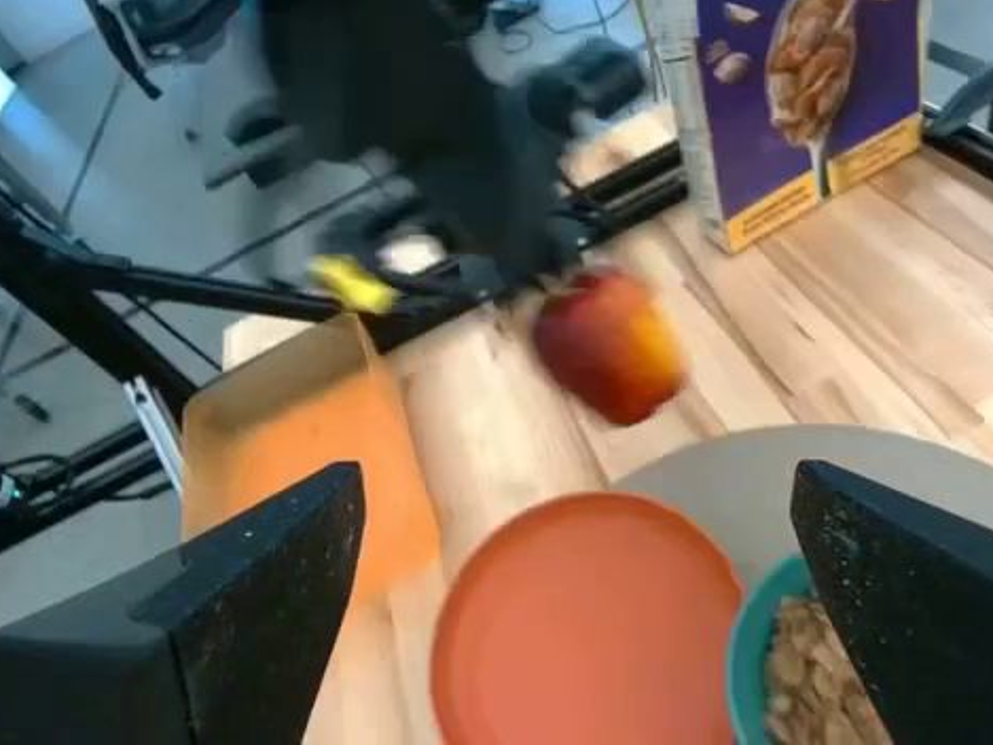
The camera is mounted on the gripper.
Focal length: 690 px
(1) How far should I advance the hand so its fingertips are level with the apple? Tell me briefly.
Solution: Looks like 0.224 m.
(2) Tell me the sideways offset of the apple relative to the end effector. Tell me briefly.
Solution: 0.030 m to the right, roughly.
